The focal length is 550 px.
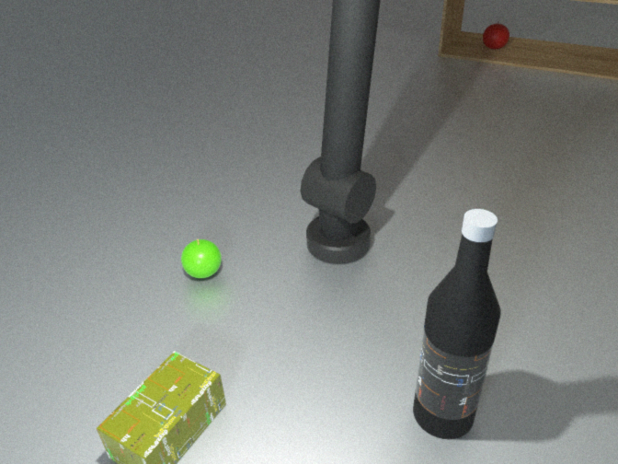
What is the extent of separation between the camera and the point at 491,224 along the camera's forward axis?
501mm

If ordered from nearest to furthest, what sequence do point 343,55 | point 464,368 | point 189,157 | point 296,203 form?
point 464,368, point 343,55, point 296,203, point 189,157

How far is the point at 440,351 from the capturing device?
57.9 centimetres

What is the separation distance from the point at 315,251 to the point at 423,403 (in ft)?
1.156

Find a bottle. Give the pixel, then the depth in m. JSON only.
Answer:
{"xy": [458, 335], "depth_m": 0.553}

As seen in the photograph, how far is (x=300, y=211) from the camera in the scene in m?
1.058

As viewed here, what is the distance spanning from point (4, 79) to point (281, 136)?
3.147 feet

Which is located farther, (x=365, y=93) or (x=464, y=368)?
(x=365, y=93)

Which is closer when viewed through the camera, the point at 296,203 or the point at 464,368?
the point at 464,368

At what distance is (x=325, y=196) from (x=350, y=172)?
5.6 cm

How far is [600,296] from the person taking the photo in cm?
84.5

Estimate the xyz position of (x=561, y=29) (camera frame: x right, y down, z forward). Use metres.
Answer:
(0.883, -0.706, 1.901)

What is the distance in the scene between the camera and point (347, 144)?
826mm

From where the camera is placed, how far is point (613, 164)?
116.3cm

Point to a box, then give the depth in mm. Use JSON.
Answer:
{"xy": [164, 413], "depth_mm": 630}

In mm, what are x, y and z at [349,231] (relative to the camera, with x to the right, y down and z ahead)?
(69, -1, 919)

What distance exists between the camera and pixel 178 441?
63.5 centimetres

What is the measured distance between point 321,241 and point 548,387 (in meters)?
0.406

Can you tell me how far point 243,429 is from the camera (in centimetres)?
68.0
